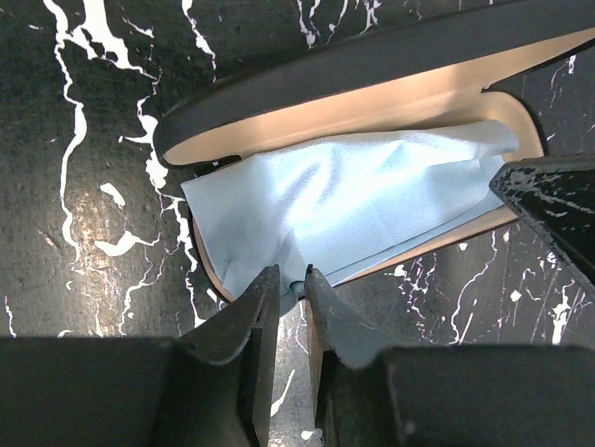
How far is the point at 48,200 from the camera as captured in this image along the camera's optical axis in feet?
0.486

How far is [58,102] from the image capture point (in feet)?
0.468

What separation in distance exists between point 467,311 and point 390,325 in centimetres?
4.6

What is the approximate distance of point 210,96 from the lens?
9.2cm

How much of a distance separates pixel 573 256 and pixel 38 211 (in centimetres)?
19.1

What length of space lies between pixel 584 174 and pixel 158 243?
0.154 meters

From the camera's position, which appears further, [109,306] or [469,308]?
[469,308]

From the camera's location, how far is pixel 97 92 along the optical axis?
145mm

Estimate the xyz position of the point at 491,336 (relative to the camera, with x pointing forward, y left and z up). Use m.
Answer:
(0.217, -0.109, -0.064)

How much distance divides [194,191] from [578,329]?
0.239 meters

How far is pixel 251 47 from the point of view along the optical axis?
156 mm

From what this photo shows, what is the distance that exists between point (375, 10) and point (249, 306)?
5.40 inches

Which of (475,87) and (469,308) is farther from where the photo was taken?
(469,308)

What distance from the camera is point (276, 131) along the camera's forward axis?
13.8cm

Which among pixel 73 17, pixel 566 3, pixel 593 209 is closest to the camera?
pixel 566 3

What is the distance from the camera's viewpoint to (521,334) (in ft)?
0.730

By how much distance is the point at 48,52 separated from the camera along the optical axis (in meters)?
0.139

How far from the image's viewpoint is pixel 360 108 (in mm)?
146

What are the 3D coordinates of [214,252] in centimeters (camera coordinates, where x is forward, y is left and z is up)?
(14.8, 3.2, -1.1)

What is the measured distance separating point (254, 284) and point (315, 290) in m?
0.020

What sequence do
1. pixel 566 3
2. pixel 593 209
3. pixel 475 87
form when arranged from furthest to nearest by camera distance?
pixel 475 87 > pixel 593 209 > pixel 566 3

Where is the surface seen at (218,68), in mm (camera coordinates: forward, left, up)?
(155, 31, 61)

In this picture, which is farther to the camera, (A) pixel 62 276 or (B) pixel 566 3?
(A) pixel 62 276
